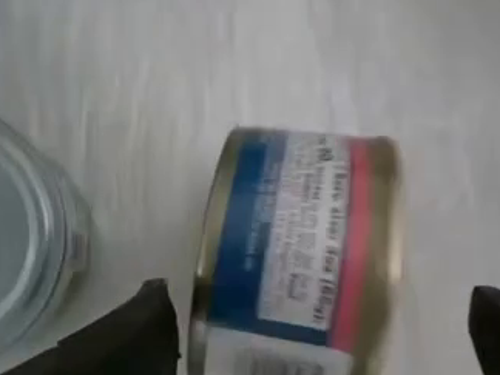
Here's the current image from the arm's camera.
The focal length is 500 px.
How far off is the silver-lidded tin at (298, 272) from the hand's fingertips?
0.010 m
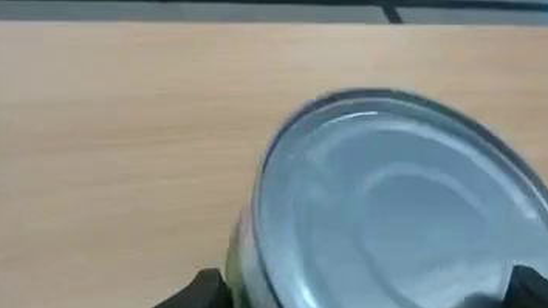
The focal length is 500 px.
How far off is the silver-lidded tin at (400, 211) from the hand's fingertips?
0.021 m
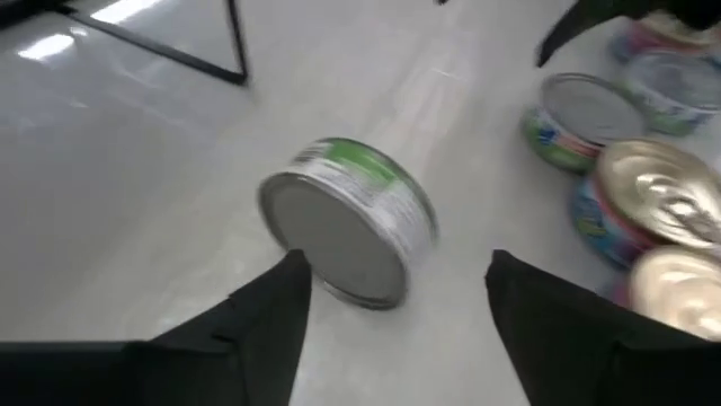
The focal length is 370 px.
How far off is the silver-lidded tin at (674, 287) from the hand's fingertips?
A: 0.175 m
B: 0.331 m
A
